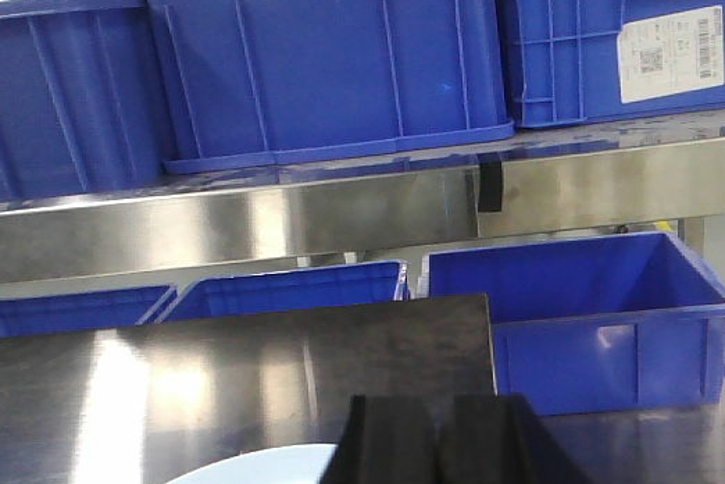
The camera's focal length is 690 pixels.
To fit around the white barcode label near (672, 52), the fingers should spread 98 mm.
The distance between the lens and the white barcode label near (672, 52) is 656 mm.
